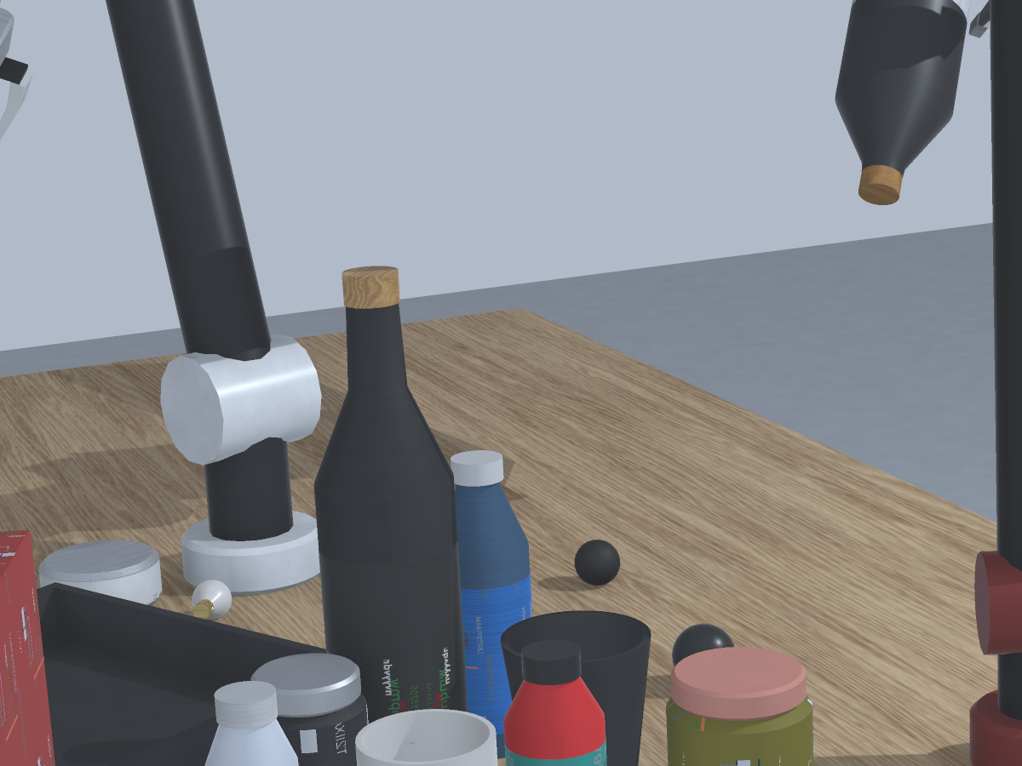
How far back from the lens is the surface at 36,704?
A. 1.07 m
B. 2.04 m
A. 1.07 m
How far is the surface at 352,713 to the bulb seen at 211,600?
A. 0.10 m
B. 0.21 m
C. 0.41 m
C. 0.41 m
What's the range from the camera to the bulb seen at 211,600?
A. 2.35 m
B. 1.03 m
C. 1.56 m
C. 1.56 m
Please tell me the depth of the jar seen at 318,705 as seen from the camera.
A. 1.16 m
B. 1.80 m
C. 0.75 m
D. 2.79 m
A. 1.16 m
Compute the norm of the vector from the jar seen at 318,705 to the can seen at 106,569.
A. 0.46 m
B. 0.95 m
A. 0.46 m
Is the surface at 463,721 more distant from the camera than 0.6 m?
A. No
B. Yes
B. Yes
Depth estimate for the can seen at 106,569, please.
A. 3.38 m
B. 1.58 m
B. 1.58 m
